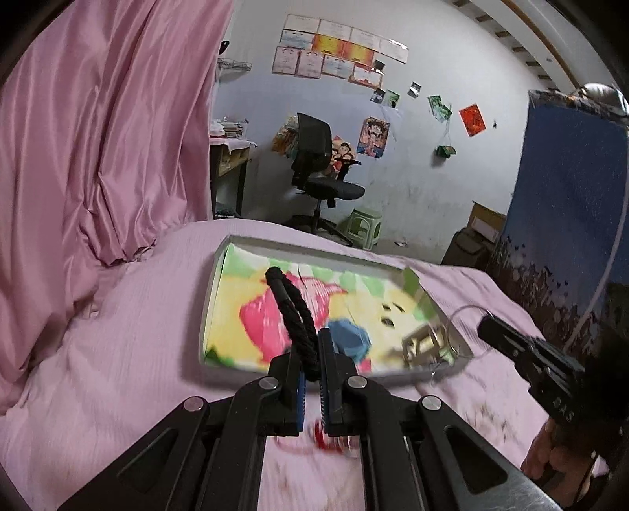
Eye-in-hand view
Is pixel (151, 176) out past 2 metres from the camera?
no
Now find how far pixel (349, 176) is from pixel (211, 280). Reply in plain English.
Roughly 2.012 metres in a straight line.
what is distance between pixel (151, 176) and pixel (278, 208)
Reply in plain English.
Just about 1.493 metres.
i need the depth for pixel (349, 176)
Reply in plain English.
It's 2.019 metres away.
Who's closer to the camera, pixel (330, 429) or pixel (211, 280)? Reply in plain English.
The closer one is pixel (330, 429).
Pixel (410, 223) — depth? Reply in plain English.
About 2.306 metres.
Is pixel (148, 304) in front of pixel (278, 208), as seen from the camera?
yes
